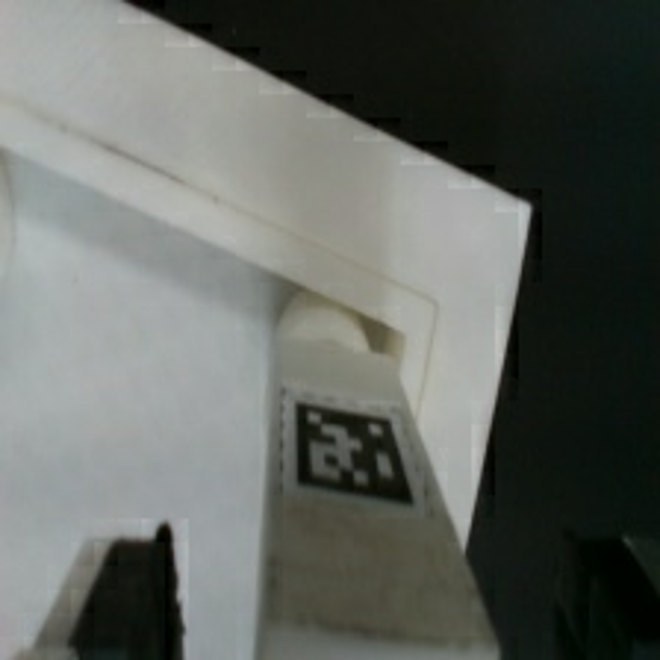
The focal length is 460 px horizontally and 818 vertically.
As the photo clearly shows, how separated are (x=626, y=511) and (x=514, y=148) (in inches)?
3.43

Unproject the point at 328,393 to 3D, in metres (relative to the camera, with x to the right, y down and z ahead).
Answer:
(-0.001, 0.008, 0.098)

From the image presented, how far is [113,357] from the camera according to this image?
0.149 metres

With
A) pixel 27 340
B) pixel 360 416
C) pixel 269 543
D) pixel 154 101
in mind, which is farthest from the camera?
pixel 27 340

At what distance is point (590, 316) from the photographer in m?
0.159

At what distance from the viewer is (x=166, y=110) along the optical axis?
116 millimetres

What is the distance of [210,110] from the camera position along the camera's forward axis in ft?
0.381

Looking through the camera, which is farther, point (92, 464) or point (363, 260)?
point (92, 464)

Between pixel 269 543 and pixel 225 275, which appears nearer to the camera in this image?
pixel 269 543

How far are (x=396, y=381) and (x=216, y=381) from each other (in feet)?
0.222

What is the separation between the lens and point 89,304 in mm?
146

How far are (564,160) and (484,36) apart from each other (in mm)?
35

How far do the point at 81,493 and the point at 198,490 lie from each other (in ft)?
0.125

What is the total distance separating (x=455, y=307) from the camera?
0.417 feet

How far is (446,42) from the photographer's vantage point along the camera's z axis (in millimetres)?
145

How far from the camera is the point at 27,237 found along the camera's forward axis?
0.143 metres

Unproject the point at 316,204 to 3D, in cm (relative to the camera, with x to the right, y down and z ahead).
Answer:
(-0.5, -1.8, 12.1)

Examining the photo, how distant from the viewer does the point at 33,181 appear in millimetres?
141

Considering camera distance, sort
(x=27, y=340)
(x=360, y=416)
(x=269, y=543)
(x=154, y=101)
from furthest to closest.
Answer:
(x=27, y=340), (x=154, y=101), (x=360, y=416), (x=269, y=543)

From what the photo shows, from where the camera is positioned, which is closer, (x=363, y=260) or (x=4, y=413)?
(x=363, y=260)

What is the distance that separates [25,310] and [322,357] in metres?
0.101

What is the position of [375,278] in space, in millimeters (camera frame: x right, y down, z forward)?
(11, -7, 125)

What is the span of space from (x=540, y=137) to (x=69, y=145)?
0.137 meters
